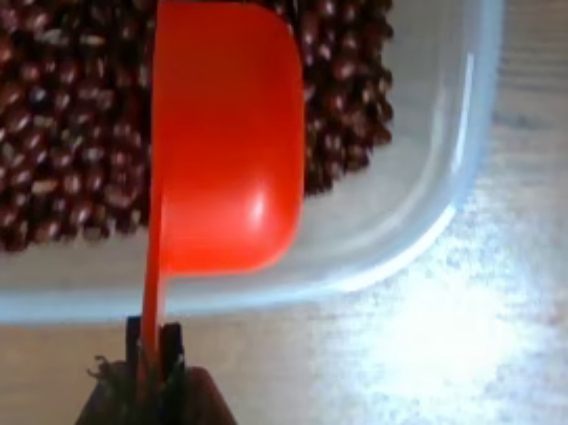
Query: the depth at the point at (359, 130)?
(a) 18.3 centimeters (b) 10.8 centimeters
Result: a
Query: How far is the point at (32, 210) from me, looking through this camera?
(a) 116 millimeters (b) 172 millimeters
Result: b
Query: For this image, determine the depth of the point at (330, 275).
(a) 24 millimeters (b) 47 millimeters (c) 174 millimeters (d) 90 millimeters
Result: c
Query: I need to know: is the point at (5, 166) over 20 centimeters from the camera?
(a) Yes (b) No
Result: b
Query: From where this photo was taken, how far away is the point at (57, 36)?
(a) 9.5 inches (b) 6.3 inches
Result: b
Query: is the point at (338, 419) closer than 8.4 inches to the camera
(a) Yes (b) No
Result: b
